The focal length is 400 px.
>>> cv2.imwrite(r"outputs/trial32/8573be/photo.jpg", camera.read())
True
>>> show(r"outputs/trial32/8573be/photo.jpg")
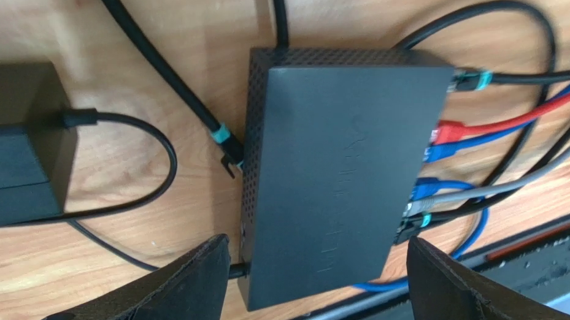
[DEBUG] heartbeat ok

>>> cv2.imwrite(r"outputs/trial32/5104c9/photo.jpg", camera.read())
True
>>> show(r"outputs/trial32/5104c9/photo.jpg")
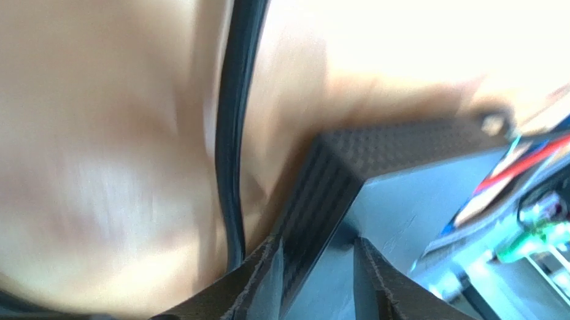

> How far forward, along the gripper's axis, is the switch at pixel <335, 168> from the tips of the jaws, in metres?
0.010 metres
